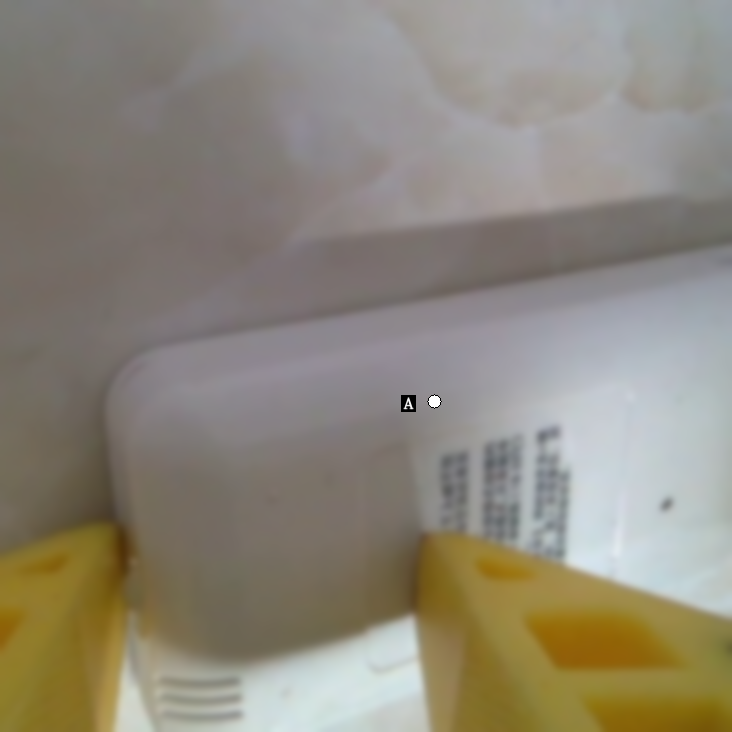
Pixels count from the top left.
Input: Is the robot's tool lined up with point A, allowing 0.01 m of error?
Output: No
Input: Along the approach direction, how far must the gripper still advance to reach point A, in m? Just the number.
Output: 0.005
